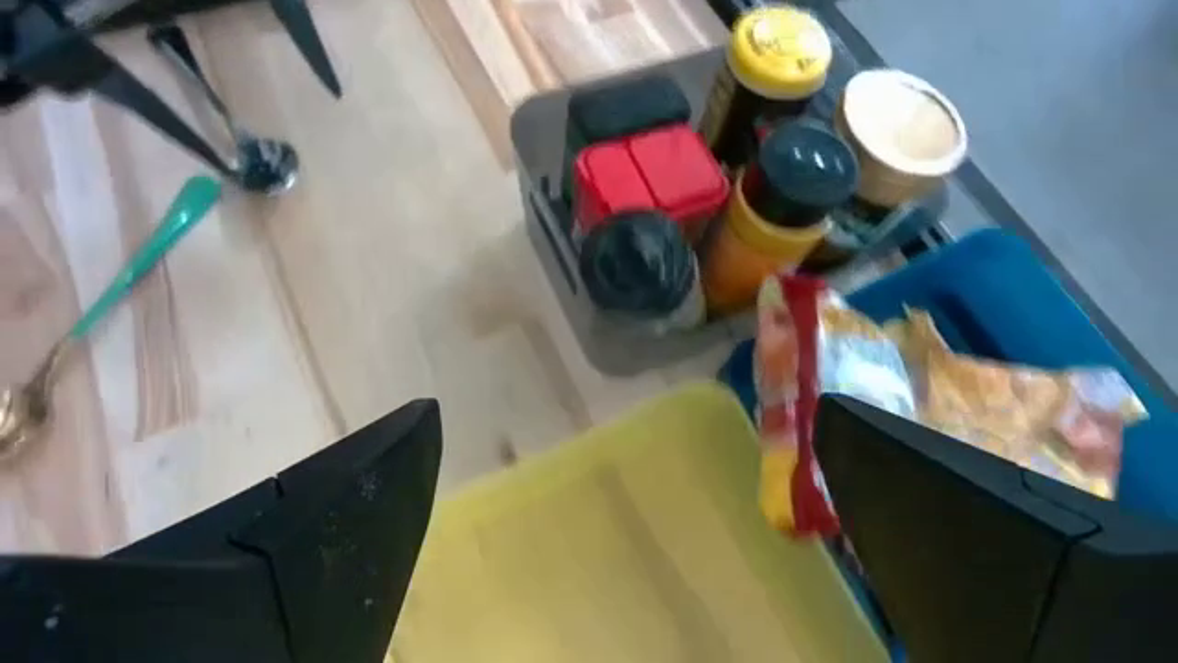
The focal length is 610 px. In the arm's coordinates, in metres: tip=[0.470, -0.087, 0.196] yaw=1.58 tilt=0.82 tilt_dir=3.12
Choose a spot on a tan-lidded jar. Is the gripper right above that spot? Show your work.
Tan-lidded jar: pixel (897, 120)
Going straight down, the gripper lands at: (590, 555)
Gap right in the picture ≈ 0.134 m
Gap up in the picture ≈ 0.175 m
Picture right, in the arm's axes = (cos(yaw), sin(yaw)) = (cos(1.58), sin(1.58)) = (-0.009, 1.000)
Picture up, in the arm's axes = (-sin(yaw), cos(yaw)) = (-1.000, -0.009)
Move = gap right × picture right + gap up × picture up = 0.134 × (-0.009, 1.000) + 0.175 × (-1.000, -0.009) = (-0.176, 0.132) m
Goal = tip + move = (0.470, -0.087) + (-0.176, 0.132) = (0.294, 0.045) m
Length of the move = √((-0.176)² + 0.132²) = 0.220 m
Lined up (within 0.02 m)? 0.220 ≥ 0.02, so no
